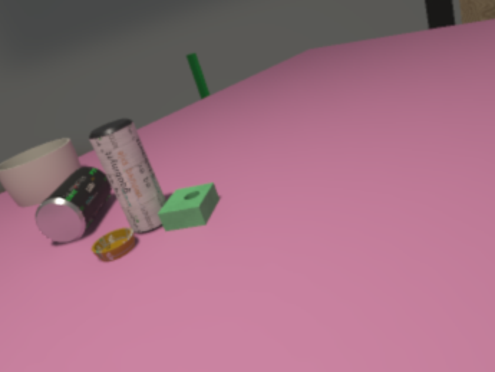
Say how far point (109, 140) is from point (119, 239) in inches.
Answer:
Approx. 4.9 inches
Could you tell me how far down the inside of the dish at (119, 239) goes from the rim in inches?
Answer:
Approx. 0.5 inches
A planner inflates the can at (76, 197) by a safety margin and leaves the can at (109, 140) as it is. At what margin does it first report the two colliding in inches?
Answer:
Approx. 2.4 inches
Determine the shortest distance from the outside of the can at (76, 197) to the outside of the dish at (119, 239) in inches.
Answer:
Approx. 2.2 inches
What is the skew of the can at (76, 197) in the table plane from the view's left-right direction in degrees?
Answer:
Approx. 89°
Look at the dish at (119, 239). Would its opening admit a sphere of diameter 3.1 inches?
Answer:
Nope
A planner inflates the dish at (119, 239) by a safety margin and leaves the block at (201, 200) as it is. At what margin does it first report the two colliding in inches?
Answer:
Approx. 1.3 inches
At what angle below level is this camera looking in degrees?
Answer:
Approx. 23°
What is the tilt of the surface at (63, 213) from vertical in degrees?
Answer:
Approx. 1°
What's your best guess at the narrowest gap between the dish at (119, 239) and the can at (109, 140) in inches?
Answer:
Approx. 0.3 inches
